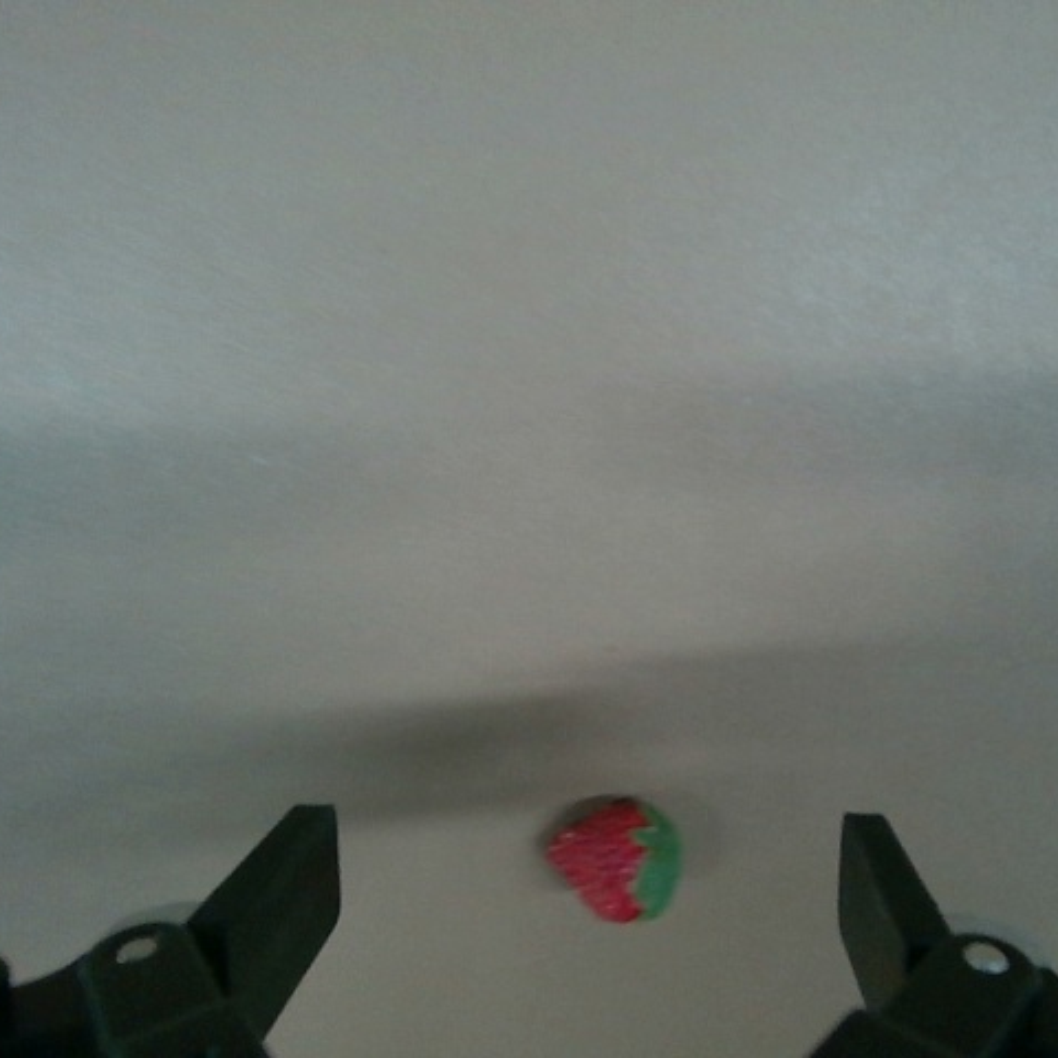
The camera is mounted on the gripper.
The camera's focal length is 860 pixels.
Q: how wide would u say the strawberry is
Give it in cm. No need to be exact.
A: 3 cm
